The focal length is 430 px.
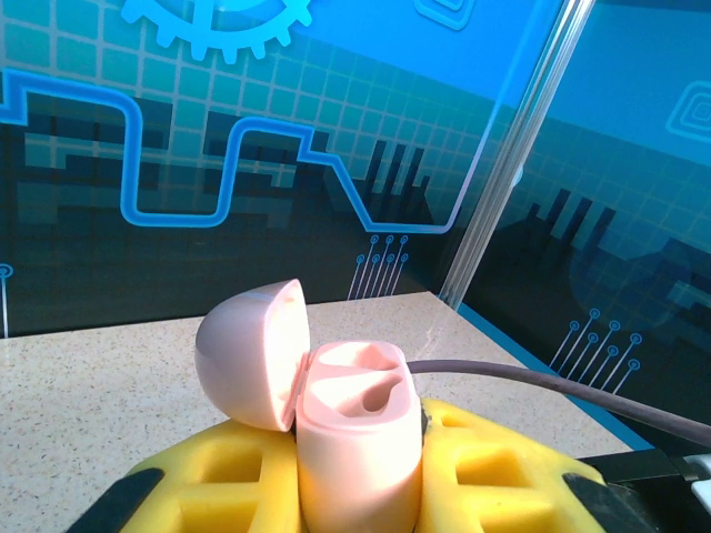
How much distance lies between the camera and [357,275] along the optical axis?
79.4 centimetres

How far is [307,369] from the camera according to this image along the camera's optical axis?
8.6 cm

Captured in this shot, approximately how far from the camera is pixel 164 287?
0.585 m

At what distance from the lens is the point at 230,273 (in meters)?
0.636

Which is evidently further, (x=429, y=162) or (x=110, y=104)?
(x=429, y=162)

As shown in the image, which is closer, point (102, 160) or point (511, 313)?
point (102, 160)

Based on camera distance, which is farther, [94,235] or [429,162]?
[429,162]

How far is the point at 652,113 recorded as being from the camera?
67.0 cm

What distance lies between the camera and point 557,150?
31.07 inches

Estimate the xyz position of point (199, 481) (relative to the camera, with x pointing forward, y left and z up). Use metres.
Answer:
(0.063, 0.023, -0.032)

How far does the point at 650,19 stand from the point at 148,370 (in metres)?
0.887

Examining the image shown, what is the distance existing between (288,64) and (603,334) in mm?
661

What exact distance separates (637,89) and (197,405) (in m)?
0.795

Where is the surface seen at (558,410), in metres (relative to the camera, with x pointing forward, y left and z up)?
(0.683, -0.323, -0.230)

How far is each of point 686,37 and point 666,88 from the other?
0.234 feet

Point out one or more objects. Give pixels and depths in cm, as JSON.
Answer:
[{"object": "pale pink charging case", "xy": [356, 439], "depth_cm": 6.0}, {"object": "lid", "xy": [253, 352], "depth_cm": 6.4}]

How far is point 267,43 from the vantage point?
1.675 ft

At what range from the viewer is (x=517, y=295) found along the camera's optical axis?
86.7 centimetres
